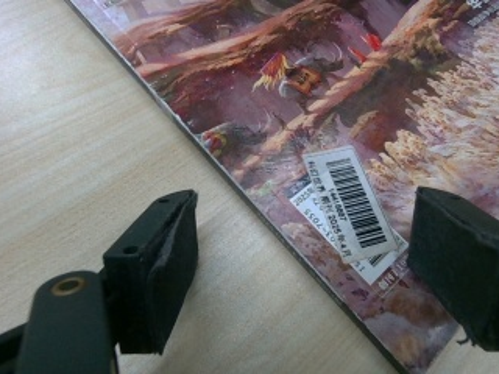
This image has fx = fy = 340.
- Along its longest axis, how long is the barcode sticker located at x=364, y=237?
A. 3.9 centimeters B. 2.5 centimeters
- A
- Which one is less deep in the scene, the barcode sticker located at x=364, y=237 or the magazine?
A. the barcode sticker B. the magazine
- A
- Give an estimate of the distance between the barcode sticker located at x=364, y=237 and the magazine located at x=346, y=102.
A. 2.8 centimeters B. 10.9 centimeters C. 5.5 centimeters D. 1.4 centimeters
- C
